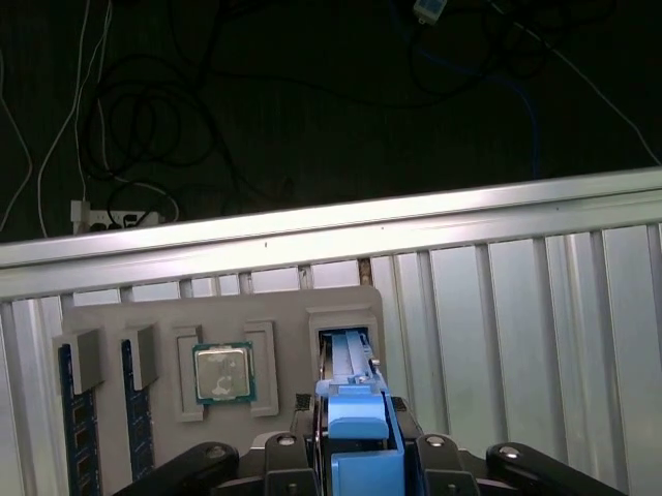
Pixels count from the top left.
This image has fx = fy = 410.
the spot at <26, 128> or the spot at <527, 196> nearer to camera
The spot at <527, 196>.
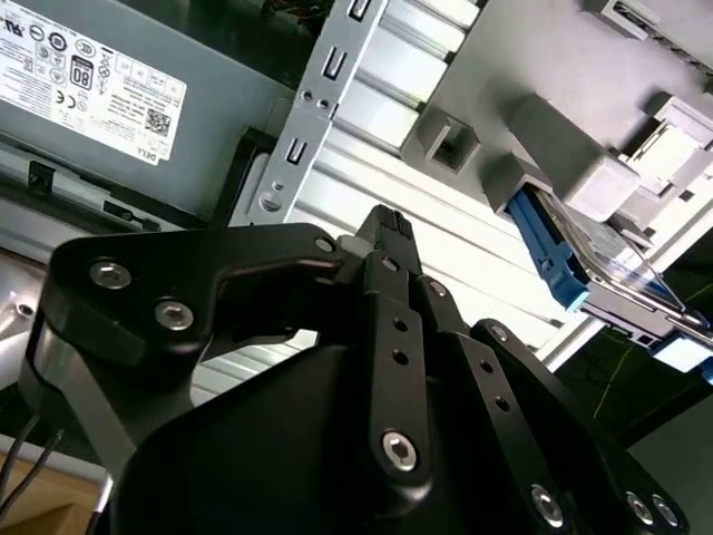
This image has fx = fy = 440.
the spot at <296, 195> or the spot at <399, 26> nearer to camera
The spot at <296, 195>.
